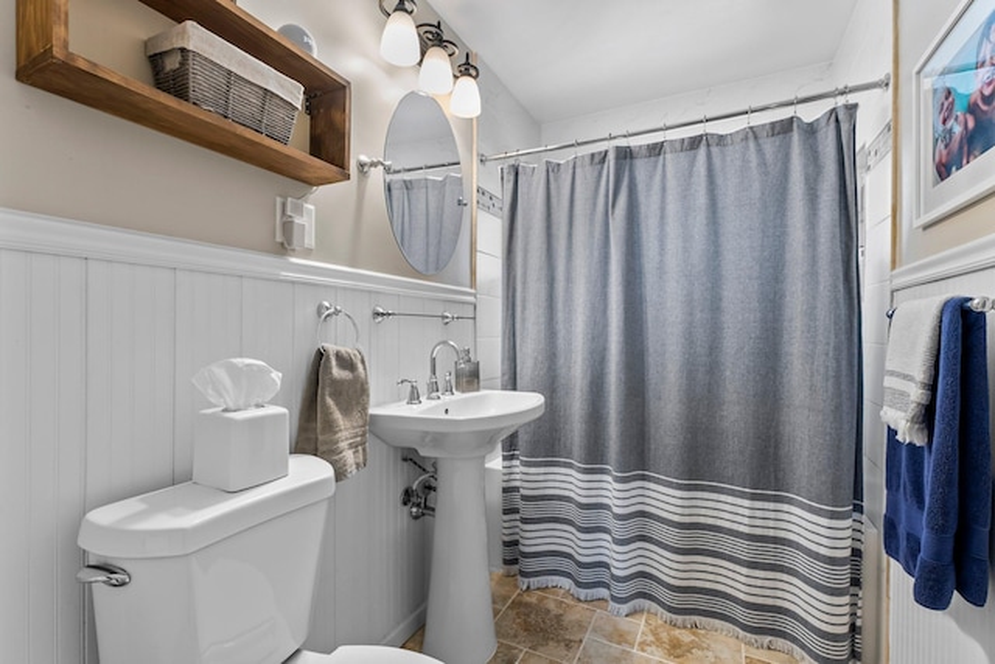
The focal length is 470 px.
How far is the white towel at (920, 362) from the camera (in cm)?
98.7
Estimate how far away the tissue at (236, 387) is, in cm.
90.3
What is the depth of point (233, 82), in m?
0.936
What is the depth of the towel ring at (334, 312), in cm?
131.1
